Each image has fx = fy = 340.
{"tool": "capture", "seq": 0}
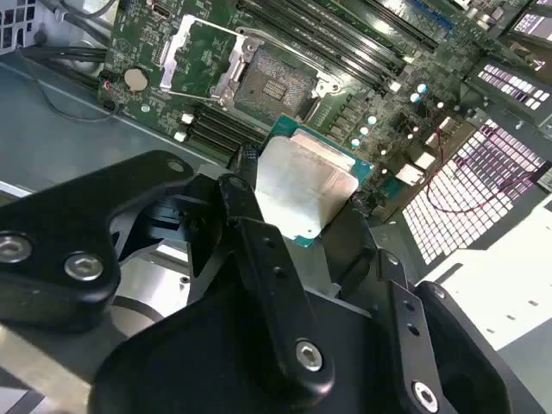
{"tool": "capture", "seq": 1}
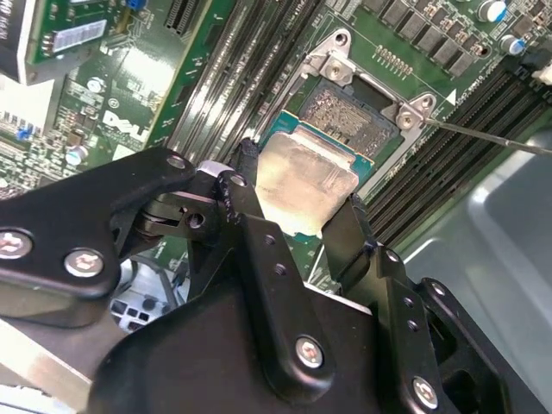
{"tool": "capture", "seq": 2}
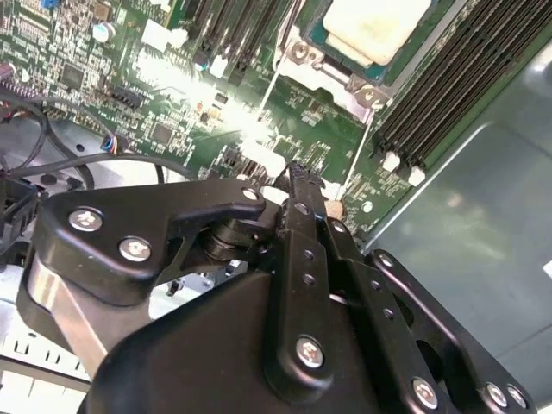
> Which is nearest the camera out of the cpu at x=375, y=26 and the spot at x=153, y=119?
The cpu at x=375, y=26.
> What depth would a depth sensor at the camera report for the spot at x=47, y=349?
21.1 centimetres.
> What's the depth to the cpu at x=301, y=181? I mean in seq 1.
14.3 centimetres.
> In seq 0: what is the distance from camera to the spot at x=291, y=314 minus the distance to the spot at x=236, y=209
-2.9 centimetres.
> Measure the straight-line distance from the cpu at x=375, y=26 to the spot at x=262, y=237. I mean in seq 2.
13.0 centimetres.
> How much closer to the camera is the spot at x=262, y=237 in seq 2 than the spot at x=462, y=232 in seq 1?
8.8 centimetres.
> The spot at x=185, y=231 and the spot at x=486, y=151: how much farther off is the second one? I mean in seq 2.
9.8 centimetres.
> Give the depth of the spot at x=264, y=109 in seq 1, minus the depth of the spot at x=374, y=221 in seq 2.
-7.4 centimetres.
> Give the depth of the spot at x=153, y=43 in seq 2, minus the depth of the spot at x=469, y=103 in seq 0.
-11.5 centimetres.
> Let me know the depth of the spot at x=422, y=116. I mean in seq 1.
17.6 centimetres.
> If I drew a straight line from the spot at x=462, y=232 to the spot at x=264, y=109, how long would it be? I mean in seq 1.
13.6 centimetres.
